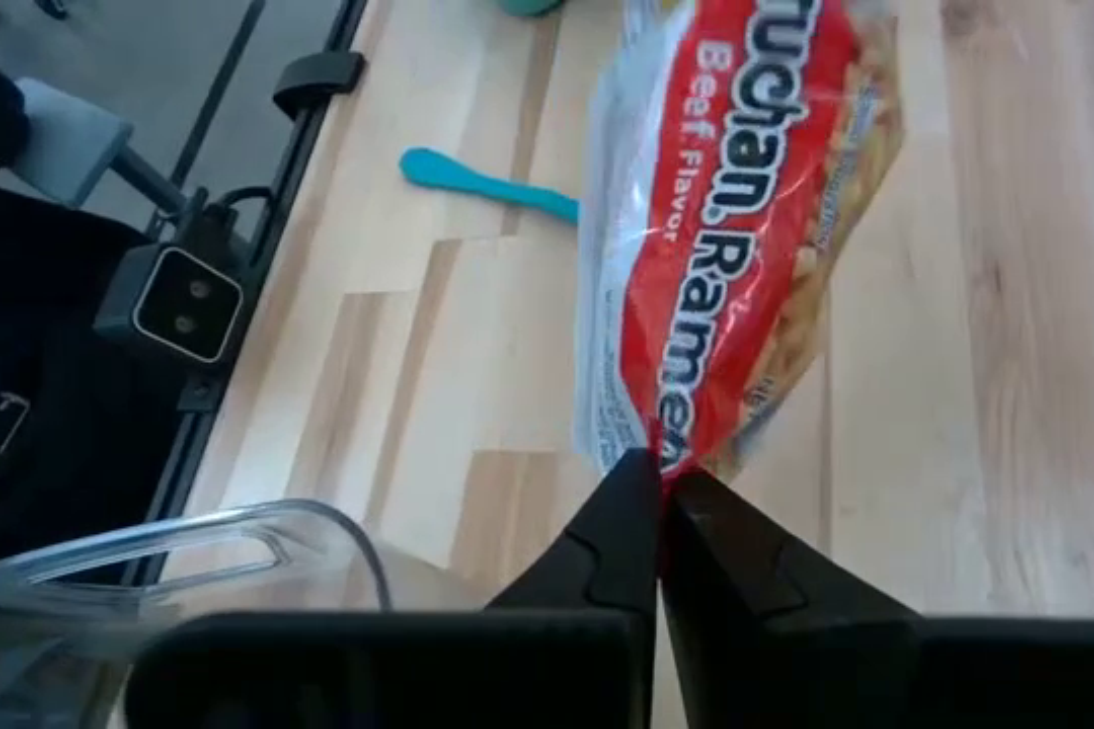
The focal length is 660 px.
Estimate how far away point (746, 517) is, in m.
0.079
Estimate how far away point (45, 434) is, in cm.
58.4
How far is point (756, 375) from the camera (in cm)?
10.2
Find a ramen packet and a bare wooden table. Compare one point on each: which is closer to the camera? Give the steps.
Ramen packet: at (730, 223), depth ≈ 9.8 cm
Bare wooden table: at (1046, 406), depth ≈ 20.3 cm
Depths: 9.8 < 20.3
Closer: ramen packet
